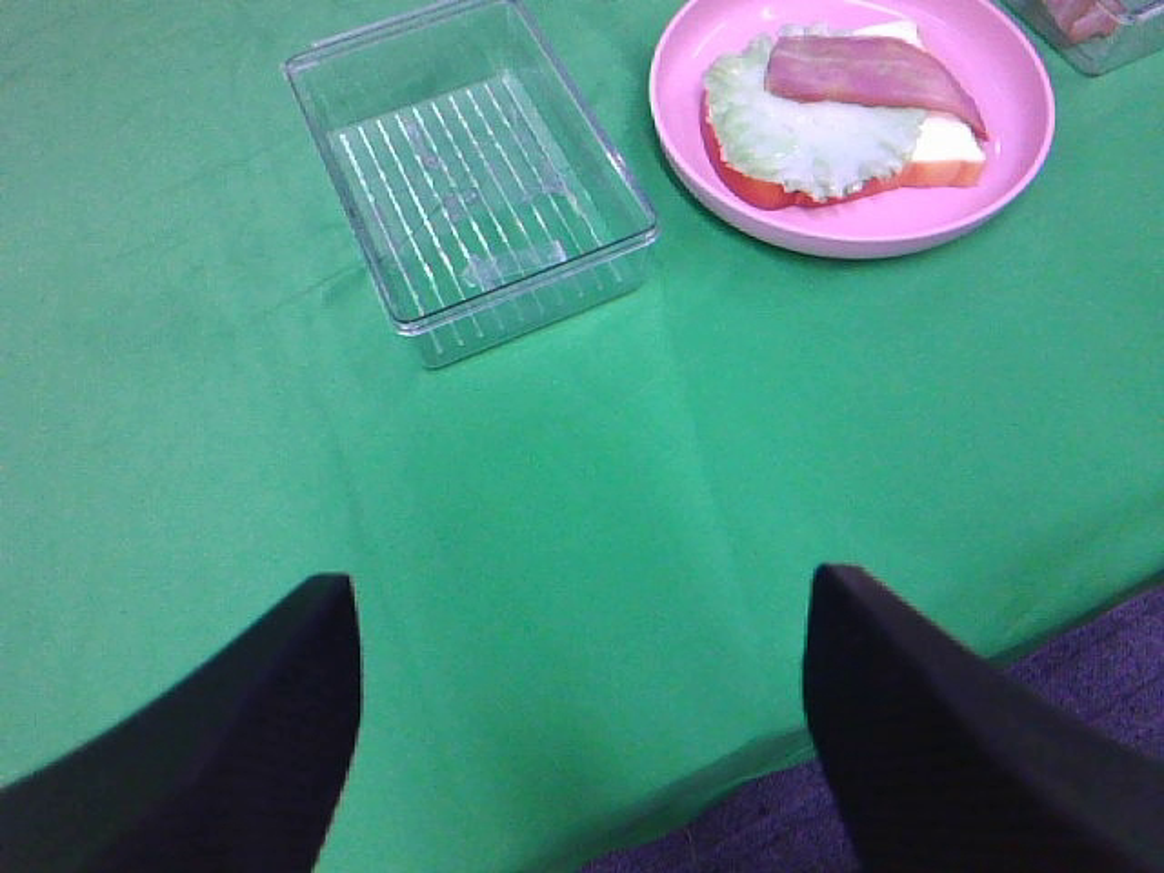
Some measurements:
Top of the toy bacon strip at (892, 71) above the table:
3.6 cm
